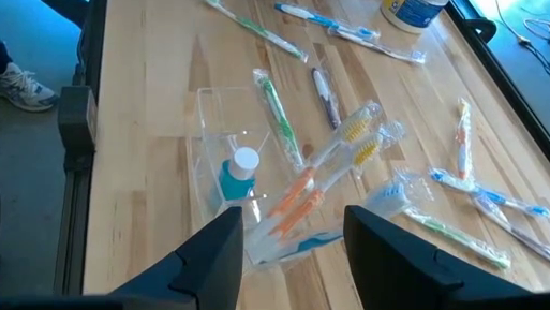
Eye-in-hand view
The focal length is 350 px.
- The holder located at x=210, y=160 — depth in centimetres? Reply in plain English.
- Depth: 39.4cm.
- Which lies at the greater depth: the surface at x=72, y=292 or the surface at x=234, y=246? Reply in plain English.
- The surface at x=72, y=292 is deeper.
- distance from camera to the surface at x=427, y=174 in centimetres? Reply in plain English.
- Close to 50.1cm.
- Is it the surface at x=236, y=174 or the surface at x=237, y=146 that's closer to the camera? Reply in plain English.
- Closer: the surface at x=236, y=174
